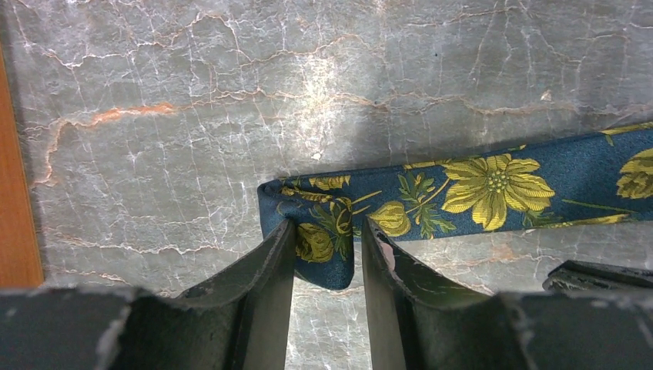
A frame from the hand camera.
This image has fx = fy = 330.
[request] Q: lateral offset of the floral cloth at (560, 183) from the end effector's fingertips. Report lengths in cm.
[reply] right 10.0cm
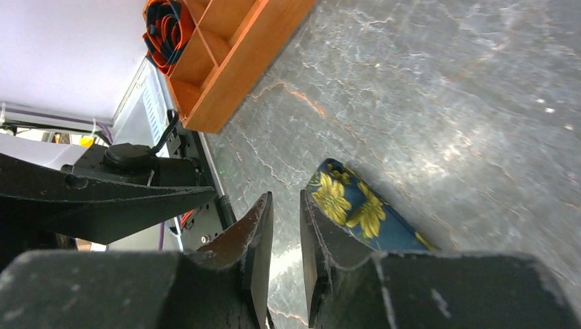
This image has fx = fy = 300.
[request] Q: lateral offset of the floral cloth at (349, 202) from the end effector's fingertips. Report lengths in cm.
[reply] right 4.6cm
